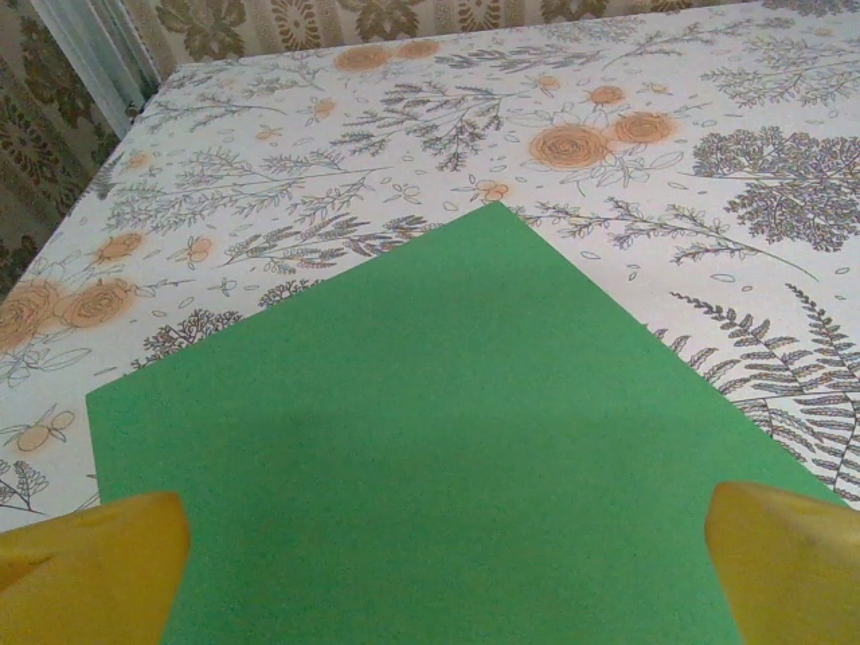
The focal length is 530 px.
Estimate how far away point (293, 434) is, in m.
0.18
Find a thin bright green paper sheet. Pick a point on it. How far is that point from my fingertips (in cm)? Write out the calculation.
Where the fingertips would meet: at (444, 514), depth ≈ 9.4 cm
Thin bright green paper sheet: at (444, 449), depth ≈ 17.3 cm
Forward = object depth − fingertip depth = 17.3 − 9.4 = 7.9 cm
Right of the fingertips ≈ 0.1 cm
Down from the fingertips ≈ 0.7 cm
Straight-line distance = √(forward² + right² + down²) = √(7.9² + 0.1² + 0.7²) = 7.9 cm
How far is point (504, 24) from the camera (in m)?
0.39
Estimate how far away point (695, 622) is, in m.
0.13
